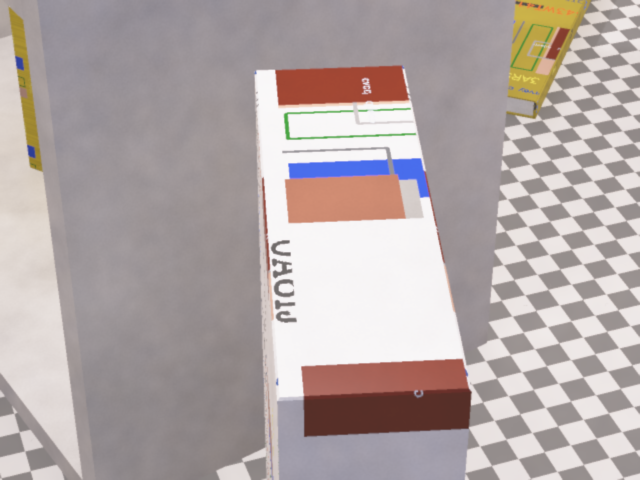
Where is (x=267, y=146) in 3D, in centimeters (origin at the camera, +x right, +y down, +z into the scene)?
(-1.9, -3.5, 59.4)

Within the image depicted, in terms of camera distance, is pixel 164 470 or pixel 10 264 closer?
pixel 164 470

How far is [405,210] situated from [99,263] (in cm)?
20.7

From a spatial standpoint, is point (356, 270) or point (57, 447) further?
point (57, 447)

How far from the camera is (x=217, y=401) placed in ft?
2.68

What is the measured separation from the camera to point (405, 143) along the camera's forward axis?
0.59 metres

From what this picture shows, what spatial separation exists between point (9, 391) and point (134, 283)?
0.569 ft

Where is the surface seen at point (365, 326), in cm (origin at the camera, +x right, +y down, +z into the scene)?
(1.5, 2.8, 51.3)

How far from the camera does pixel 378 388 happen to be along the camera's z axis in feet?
1.61

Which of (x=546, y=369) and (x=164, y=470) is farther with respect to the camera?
(x=546, y=369)

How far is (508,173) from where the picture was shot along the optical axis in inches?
41.79

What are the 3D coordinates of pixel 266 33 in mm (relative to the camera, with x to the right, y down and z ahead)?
(-24, -91, 709)

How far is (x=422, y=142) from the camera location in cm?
80.5

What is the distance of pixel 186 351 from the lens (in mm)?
786

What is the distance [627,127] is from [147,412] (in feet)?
1.51

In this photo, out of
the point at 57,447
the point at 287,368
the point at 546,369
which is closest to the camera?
the point at 287,368

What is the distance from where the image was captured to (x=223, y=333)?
2.606ft

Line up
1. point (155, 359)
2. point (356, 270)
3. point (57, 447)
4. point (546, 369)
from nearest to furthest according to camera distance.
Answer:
point (356, 270) → point (155, 359) → point (57, 447) → point (546, 369)

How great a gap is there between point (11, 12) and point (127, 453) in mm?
308

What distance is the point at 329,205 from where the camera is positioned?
56.4 cm

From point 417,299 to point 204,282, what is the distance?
0.851ft

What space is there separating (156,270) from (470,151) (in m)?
0.19

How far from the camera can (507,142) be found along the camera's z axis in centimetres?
109.0
